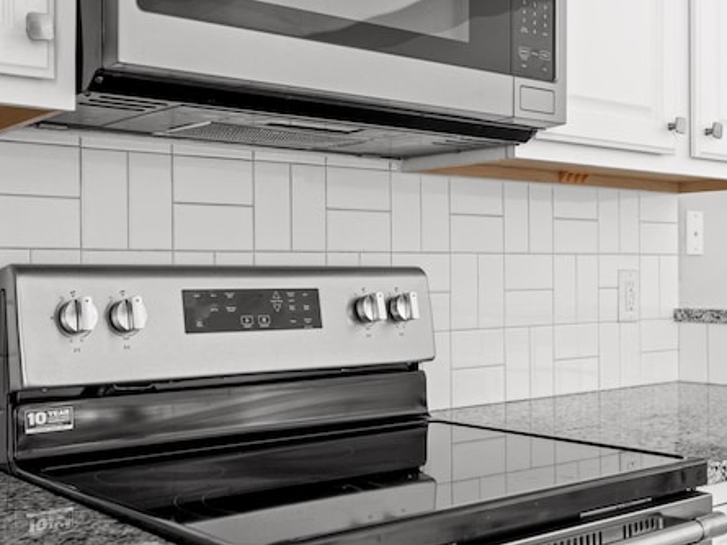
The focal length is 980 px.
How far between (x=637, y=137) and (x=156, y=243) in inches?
35.4

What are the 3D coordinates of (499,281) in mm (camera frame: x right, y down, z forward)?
(280, 19, 2020)

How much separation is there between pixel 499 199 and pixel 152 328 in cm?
87

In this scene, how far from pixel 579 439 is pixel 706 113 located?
753 millimetres

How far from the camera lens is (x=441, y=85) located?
4.72 feet

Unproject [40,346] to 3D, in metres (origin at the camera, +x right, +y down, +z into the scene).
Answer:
(-0.44, 0.10, 1.32)

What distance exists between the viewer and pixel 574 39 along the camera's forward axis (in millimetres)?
1705

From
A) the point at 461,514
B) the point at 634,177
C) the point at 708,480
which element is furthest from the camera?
the point at 634,177

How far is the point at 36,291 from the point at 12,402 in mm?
155

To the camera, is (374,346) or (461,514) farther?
(374,346)

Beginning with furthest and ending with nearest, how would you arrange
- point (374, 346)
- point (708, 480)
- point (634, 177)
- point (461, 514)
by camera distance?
point (634, 177) > point (374, 346) > point (708, 480) > point (461, 514)

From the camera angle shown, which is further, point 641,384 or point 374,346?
point 641,384

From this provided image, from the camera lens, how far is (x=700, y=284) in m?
2.46

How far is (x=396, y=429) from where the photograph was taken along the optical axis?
169cm

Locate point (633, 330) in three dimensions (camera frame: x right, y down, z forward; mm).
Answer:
(637, 137, 2311)

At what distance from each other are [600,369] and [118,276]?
48.4 inches

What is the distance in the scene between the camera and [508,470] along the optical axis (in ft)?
4.33

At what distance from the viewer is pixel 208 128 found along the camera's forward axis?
1471 millimetres

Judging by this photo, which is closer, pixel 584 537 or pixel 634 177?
pixel 584 537

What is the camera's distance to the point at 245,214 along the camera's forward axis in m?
1.66

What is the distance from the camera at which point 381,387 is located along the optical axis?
169cm

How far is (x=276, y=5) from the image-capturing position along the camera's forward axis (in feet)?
4.17

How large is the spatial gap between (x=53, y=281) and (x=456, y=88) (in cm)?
65
